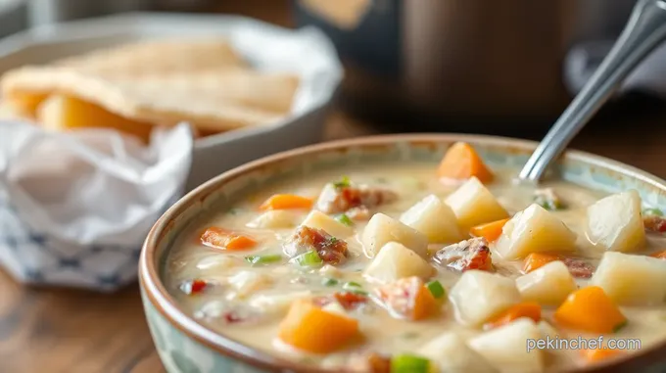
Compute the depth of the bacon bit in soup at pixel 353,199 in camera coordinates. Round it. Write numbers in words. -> forty-three centimetres
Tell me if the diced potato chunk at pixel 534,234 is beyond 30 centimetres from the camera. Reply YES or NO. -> YES
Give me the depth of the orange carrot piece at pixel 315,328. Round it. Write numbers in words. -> thirty-four centimetres
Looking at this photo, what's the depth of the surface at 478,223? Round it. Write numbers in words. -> forty-one centimetres
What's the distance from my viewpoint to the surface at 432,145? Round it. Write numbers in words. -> forty-six centimetres
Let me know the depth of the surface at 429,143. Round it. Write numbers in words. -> forty-six centimetres
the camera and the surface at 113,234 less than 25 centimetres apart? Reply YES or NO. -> NO
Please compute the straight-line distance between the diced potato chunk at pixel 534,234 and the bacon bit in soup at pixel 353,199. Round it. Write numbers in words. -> six centimetres
